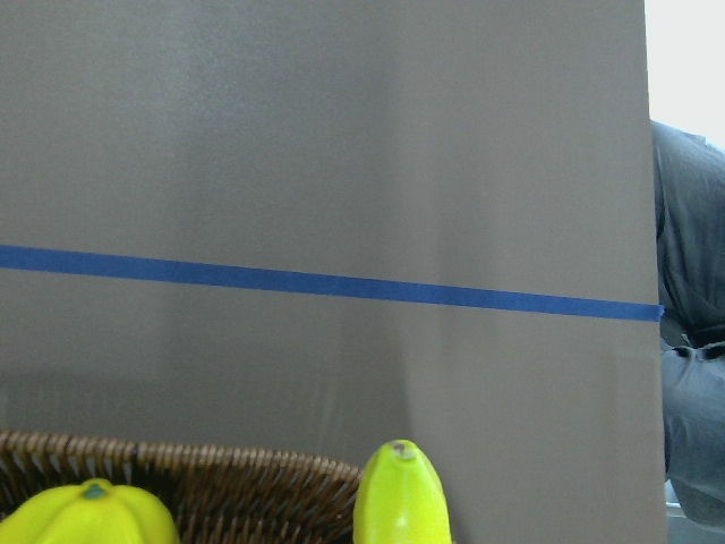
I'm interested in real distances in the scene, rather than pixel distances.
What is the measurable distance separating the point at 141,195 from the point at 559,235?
0.721 feet

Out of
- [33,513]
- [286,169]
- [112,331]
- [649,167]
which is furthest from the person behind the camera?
[649,167]

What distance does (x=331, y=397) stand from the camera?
0.26 meters

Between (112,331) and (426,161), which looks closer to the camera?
(112,331)

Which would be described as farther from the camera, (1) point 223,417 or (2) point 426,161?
(2) point 426,161

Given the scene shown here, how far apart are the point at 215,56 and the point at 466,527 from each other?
0.27 m

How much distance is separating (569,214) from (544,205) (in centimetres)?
1.6

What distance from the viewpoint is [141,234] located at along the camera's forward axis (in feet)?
0.81

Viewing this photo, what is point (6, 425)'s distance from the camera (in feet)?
0.74

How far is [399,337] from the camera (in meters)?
0.27

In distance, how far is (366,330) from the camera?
26.3cm

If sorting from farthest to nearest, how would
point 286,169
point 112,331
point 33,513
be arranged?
1. point 286,169
2. point 112,331
3. point 33,513

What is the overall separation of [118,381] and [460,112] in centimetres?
22.0

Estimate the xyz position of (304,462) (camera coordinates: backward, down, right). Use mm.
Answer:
(-212, 78, -24)

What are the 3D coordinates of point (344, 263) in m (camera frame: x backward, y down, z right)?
(-0.266, -0.003, -0.009)

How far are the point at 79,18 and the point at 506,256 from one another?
0.25 metres

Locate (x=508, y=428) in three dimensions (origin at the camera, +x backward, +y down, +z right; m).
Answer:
(-0.272, 0.083, 0.076)

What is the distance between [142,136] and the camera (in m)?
0.25

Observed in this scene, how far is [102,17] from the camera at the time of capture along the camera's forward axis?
0.26 metres

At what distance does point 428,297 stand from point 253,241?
0.308 feet

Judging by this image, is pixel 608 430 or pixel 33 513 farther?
pixel 608 430

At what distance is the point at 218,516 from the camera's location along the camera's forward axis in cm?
22.0

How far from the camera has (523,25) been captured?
30.2cm
